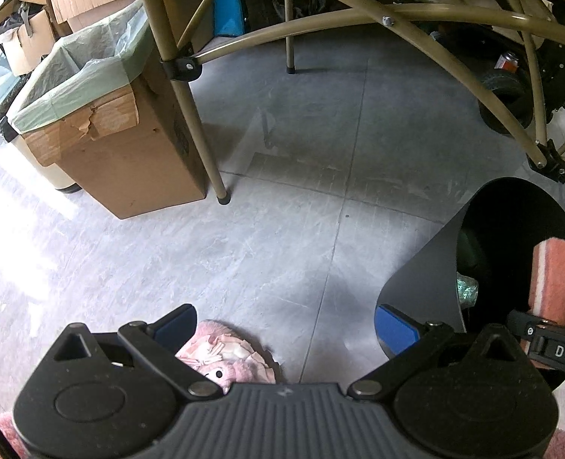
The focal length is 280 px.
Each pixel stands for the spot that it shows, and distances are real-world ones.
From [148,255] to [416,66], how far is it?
0.891 meters

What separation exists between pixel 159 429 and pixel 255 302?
1.368ft

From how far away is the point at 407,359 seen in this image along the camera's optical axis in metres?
0.069

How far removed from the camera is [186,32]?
247mm

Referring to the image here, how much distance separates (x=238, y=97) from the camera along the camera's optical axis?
2.105ft

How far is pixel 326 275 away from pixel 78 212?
0.583m

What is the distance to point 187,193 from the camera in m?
0.498

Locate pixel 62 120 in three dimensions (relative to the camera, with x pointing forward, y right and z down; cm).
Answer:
(24.6, -27.2, -13.8)

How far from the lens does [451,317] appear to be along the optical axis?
0.178 meters

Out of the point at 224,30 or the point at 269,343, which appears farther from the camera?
the point at 224,30

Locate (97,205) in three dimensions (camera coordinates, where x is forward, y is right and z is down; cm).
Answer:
(54.5, -42.8, -5.9)

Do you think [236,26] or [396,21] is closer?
[396,21]

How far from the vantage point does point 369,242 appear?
0.479 m

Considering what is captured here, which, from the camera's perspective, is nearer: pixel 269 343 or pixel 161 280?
pixel 269 343

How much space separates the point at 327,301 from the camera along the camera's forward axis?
0.445m

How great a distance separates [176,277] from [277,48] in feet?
2.337

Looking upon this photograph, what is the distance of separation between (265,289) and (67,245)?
481 mm

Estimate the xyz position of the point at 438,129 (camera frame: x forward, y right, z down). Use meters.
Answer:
(0.580, 0.383, -0.250)

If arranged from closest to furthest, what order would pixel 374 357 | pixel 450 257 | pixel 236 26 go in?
1. pixel 450 257
2. pixel 374 357
3. pixel 236 26

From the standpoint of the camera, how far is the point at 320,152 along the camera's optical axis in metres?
0.559

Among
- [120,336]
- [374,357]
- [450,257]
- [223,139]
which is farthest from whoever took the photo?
[223,139]

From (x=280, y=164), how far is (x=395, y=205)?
241mm

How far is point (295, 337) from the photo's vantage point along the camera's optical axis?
1.393 ft
